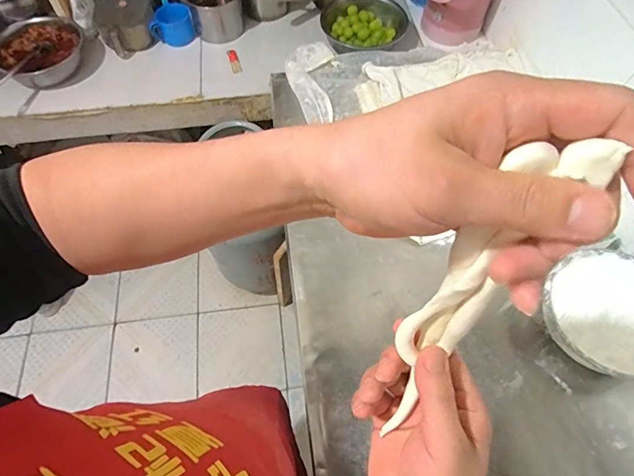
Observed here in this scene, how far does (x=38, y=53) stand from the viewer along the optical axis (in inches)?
40.19

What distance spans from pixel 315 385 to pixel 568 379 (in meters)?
0.401

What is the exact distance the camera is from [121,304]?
1.530 metres

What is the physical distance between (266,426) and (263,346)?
960 millimetres

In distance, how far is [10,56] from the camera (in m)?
1.019

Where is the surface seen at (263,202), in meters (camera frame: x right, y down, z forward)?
(-0.029, -0.019, 0.214)

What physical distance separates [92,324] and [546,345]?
145.6 cm

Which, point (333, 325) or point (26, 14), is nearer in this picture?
point (333, 325)

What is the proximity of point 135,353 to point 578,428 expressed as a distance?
4.379 feet

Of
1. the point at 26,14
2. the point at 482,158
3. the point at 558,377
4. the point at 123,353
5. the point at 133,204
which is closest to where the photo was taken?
the point at 482,158

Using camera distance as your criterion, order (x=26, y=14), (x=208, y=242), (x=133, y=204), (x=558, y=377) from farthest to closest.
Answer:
(x=26, y=14) → (x=558, y=377) → (x=208, y=242) → (x=133, y=204)

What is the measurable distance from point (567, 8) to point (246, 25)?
0.792m

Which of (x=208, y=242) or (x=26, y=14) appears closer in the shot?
(x=208, y=242)

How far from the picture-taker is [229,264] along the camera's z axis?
127.0 centimetres

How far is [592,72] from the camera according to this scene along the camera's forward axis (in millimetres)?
916

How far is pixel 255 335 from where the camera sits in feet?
4.961

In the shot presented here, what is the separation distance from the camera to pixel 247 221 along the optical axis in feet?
0.765

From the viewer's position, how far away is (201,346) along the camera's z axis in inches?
58.57

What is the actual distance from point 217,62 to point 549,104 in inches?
46.35

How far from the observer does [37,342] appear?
1444 millimetres

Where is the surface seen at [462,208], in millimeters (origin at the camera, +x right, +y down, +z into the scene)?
(54, -11, 155)

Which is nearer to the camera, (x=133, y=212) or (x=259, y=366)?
(x=133, y=212)

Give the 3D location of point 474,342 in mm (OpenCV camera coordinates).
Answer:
(263, 174, 706)
